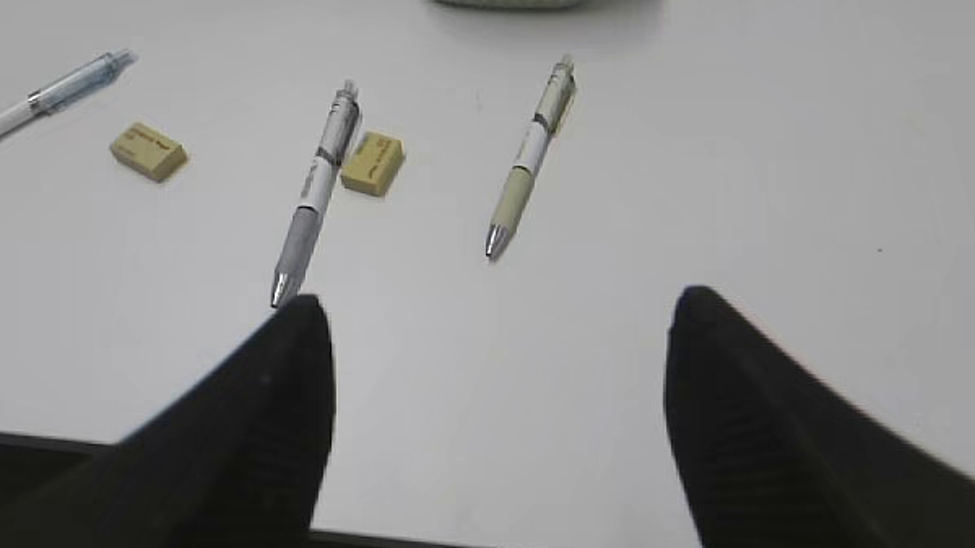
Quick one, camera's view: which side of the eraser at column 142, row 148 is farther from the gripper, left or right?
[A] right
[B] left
B
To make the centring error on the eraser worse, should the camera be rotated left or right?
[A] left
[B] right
B
